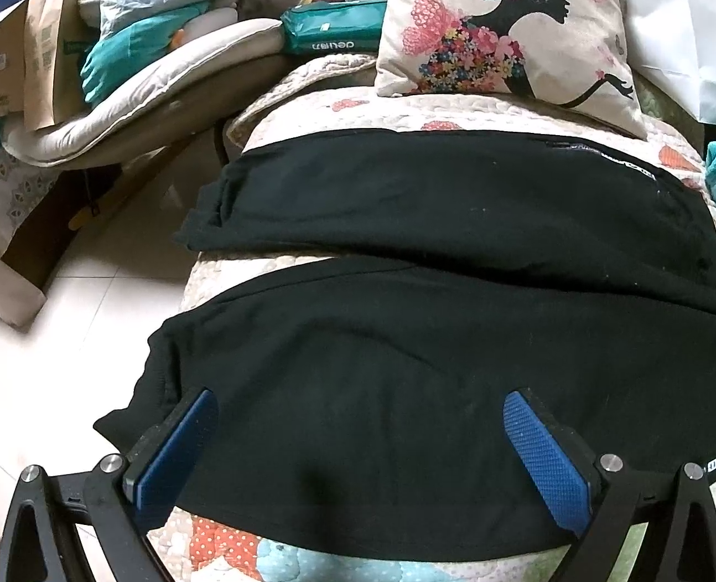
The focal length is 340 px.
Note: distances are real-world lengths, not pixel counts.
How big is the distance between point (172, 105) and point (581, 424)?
0.540m

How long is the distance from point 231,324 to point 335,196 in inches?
4.80

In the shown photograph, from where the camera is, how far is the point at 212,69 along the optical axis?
1.151ft

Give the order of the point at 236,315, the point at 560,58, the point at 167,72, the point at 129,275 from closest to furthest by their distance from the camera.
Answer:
1. the point at 236,315
2. the point at 560,58
3. the point at 167,72
4. the point at 129,275

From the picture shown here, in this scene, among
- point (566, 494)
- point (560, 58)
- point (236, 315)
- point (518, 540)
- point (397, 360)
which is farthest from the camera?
point (560, 58)

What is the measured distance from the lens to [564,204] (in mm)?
226

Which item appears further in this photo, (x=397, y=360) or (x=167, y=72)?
(x=167, y=72)

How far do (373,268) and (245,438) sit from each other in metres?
0.121

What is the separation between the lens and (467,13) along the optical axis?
0.275 metres

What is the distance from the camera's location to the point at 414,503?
0.131 metres

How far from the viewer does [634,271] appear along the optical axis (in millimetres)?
176

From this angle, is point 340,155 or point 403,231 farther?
point 340,155

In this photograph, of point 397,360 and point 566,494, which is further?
point 397,360

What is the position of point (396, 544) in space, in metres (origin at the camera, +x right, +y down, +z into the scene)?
(0.017, 0.114, 0.121)

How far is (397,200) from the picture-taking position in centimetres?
24.0

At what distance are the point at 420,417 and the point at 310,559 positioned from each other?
0.089 metres

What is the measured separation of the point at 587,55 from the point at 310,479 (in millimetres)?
486

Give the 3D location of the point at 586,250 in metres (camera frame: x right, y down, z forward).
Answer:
(0.153, -0.027, 0.189)

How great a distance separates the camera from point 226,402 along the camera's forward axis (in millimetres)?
167

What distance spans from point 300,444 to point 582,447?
0.412 feet

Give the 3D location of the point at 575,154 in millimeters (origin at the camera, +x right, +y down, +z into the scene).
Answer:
(200, -125, 247)

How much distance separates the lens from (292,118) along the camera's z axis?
354 millimetres

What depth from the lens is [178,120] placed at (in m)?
0.383
